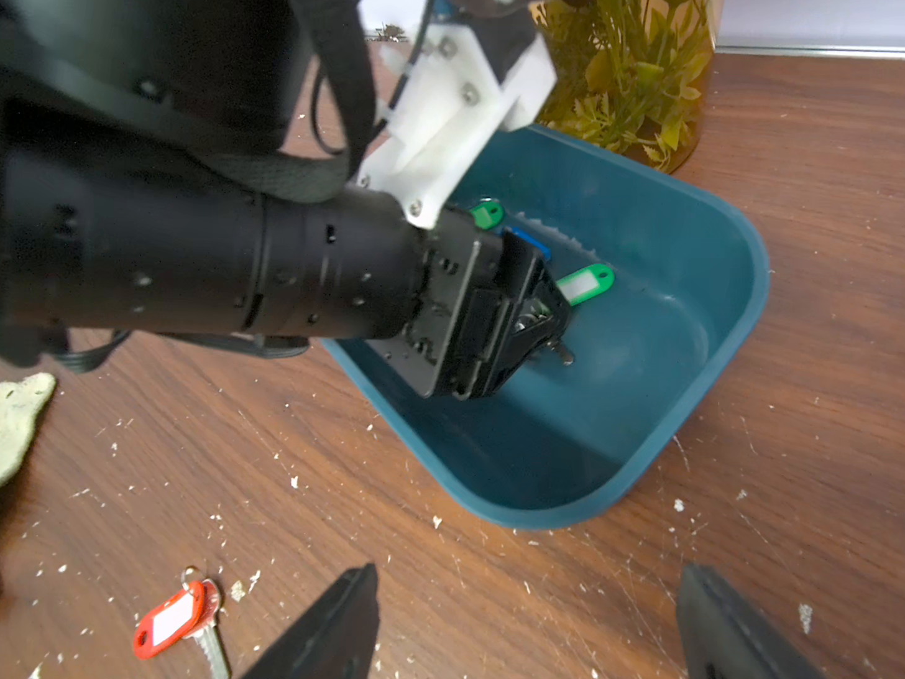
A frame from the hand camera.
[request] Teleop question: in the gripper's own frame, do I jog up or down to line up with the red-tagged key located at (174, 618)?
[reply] It's down in the gripper's frame.
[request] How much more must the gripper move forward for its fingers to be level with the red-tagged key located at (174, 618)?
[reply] 8.1 cm ahead.
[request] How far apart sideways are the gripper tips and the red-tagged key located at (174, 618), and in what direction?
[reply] Should be 18.4 cm left.
